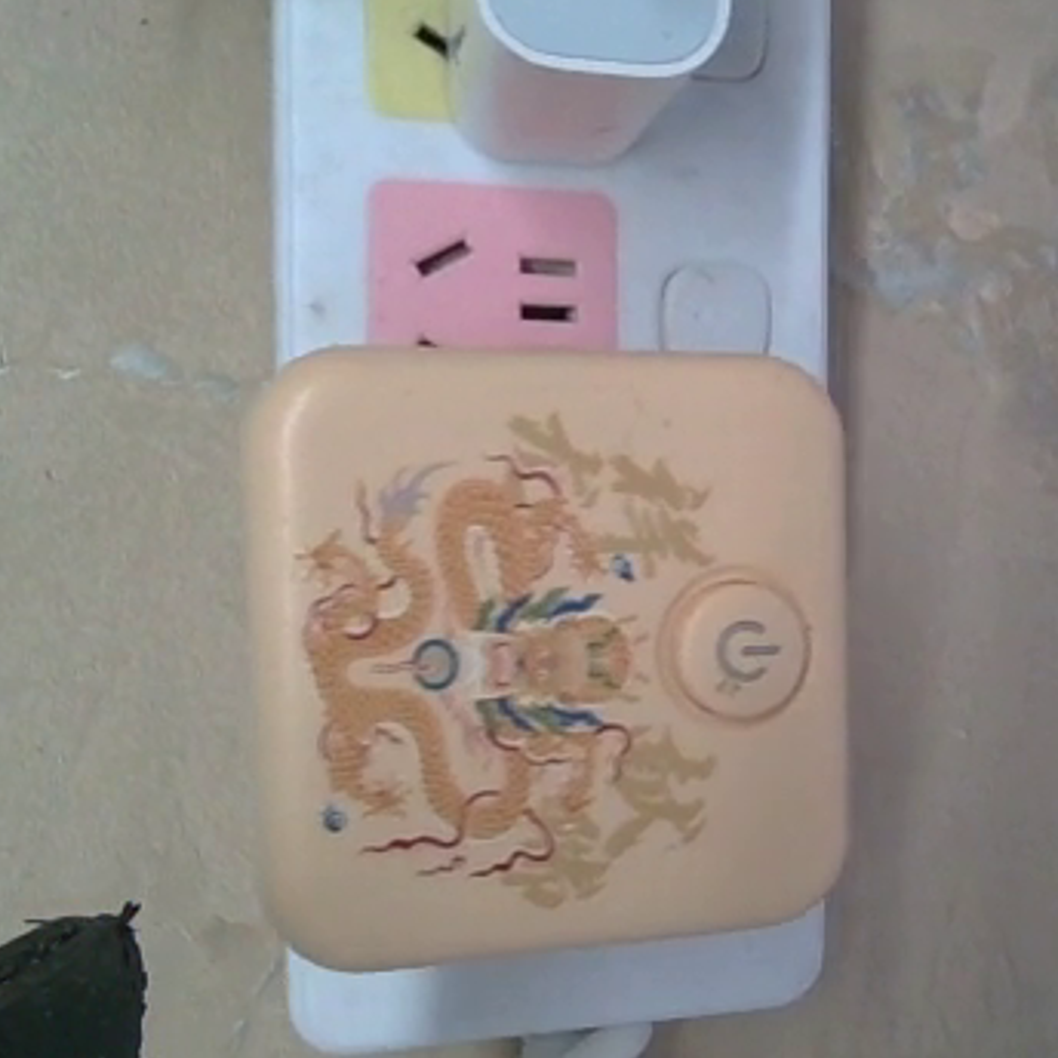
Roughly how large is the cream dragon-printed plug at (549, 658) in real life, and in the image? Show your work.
True size: about 5.5 cm
Endpoints: (541, 355), (557, 945)
Apparent size = sqrt((557 - 541)^2 + (945 - 355)^2) = 590 px
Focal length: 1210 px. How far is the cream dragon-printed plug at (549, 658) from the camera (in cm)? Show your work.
Distance from the camera = focal length * true size / apparent size = 1210 * 5.5 / 590 = 11.3 cm
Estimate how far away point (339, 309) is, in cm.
16.8
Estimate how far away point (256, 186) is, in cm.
18.9
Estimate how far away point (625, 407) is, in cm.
11.4
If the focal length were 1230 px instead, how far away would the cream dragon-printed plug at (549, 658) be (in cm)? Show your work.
Distance from the camera = focal length * true size / apparent size = 1230 * 5.5 / 590 = 11.5 cm
